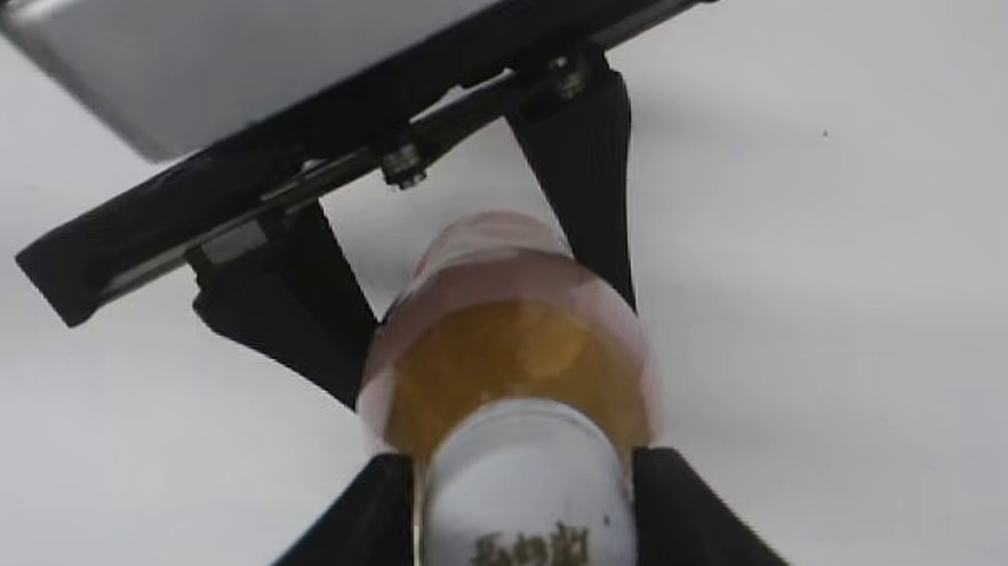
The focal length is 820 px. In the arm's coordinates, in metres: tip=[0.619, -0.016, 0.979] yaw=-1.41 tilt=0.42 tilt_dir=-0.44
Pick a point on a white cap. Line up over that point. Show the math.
White cap: at (528, 543)
Spot straight below the gripper: (528, 507)
Error right in the picture ≈ -0.005 m
Error up in the picture ≈ 0.001 m
Picture right, in the arm's axes = (cos(yaw), sin(yaw)) = (cos(-1.41), sin(-1.41)) = (0.160, -0.987)
Picture up, in the arm's axes = (-sin(yaw), cos(yaw)) = (0.987, 0.160)
Move = error right × picture right + error up × picture up = -0.005 × (0.160, -0.987) + 0.001 × (0.987, 0.160) = (0.000, 0.005) m
New position = tip + move = (0.619, -0.016) + (0.000, 0.005) = (0.619, -0.011) m
Distance to move = √(0.000² + 0.005²) = 0.005 m
Already lined up (within 0.02 m)? 0.005 < 0.02, so yes
